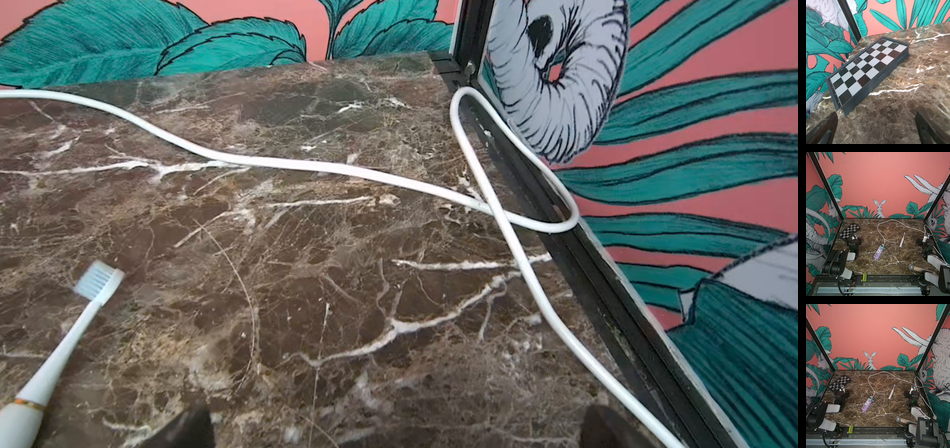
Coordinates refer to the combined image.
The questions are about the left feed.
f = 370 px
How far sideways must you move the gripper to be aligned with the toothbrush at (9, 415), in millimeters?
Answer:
It's 184 mm to the left.
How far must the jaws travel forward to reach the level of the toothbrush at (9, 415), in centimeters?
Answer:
Roughly 5.4 cm.
